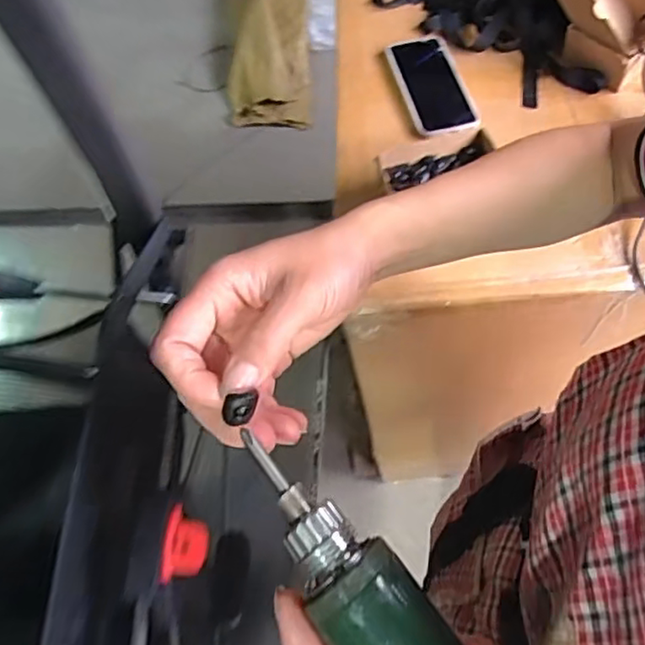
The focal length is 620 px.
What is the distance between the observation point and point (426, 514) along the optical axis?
4.523 ft

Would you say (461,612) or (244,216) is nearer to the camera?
(461,612)

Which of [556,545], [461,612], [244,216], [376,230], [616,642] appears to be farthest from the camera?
[244,216]

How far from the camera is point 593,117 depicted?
0.707m

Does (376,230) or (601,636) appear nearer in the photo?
(601,636)

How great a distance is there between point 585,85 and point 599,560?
64.9cm

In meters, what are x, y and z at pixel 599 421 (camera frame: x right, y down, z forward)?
(0.125, 0.043, 0.270)

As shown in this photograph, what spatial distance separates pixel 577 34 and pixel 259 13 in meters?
1.393

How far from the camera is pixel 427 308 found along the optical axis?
623mm

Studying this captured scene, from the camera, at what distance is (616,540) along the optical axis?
0.803 feet

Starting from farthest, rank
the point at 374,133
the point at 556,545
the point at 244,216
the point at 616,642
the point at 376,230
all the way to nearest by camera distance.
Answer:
1. the point at 244,216
2. the point at 374,133
3. the point at 376,230
4. the point at 556,545
5. the point at 616,642

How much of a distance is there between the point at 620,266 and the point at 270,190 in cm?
131.0

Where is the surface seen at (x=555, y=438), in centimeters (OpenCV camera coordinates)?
(12.8, 6.0, 33.1)

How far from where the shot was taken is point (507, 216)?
1.242ft

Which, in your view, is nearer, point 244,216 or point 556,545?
point 556,545

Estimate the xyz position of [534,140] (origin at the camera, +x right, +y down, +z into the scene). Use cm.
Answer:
(14.7, -12.6, 39.4)

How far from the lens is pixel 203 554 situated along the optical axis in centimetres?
38.2

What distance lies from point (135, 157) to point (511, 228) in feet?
4.926

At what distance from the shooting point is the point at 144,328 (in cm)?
48.7

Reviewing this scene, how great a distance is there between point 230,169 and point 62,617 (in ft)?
5.108

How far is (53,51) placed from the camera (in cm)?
29.5

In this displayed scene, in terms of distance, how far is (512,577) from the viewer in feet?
1.314

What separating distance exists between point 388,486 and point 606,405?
45.34 inches
